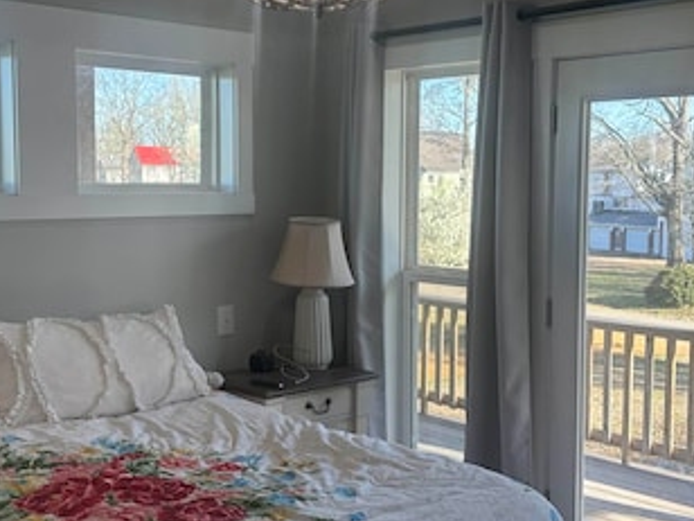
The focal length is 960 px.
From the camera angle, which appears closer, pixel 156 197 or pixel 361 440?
pixel 361 440

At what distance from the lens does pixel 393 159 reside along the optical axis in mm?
4111

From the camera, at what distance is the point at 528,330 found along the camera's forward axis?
3.53 m

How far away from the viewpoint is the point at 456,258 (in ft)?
13.1

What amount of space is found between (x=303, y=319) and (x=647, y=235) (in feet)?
4.58

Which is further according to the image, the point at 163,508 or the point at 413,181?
the point at 413,181

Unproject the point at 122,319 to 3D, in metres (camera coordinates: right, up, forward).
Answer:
(-0.79, -0.20, 3.33)

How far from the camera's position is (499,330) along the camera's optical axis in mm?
3518

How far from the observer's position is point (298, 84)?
13.6 feet

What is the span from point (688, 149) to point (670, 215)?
22cm

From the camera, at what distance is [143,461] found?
2.51 meters

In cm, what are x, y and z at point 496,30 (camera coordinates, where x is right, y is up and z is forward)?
(54, 84, 348)

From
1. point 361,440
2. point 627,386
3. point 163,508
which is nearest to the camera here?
point 163,508

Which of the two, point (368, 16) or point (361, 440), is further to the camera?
point (368, 16)

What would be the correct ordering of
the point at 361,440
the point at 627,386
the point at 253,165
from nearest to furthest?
the point at 361,440 < the point at 627,386 < the point at 253,165

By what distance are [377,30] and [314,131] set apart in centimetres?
54

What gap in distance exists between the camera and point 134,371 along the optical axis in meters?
3.15

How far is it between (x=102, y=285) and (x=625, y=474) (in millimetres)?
2007

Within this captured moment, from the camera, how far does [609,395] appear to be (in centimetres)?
343

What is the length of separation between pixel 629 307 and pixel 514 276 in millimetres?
410

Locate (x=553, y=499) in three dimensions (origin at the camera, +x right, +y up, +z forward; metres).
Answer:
(0.75, -0.87, 3.56)

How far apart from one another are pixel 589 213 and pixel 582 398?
66 cm

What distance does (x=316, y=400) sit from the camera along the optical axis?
12.3ft
